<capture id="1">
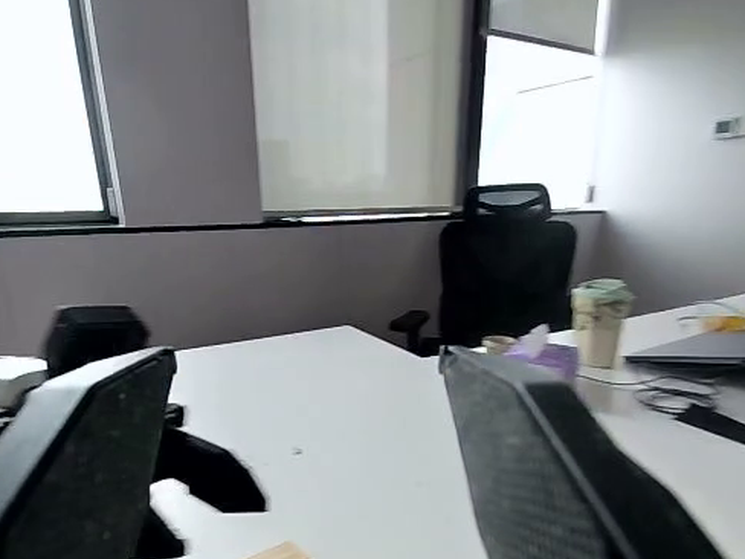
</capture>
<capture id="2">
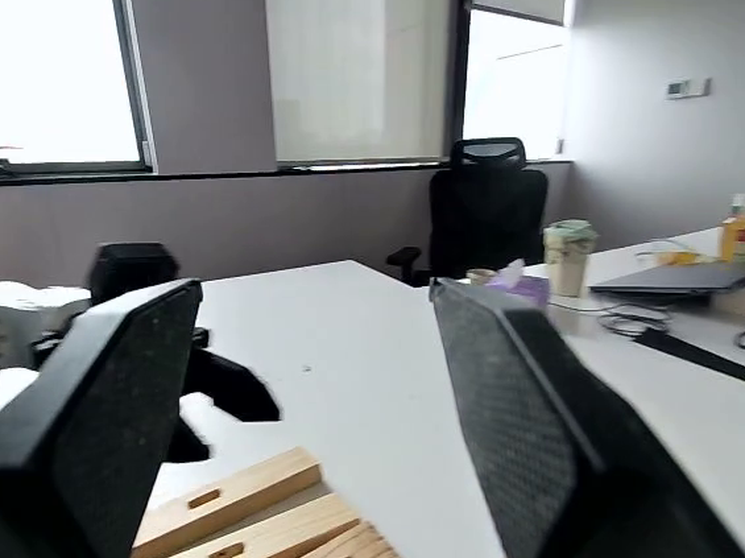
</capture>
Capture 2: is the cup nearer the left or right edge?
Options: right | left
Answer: right
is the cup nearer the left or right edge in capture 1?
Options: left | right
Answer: right
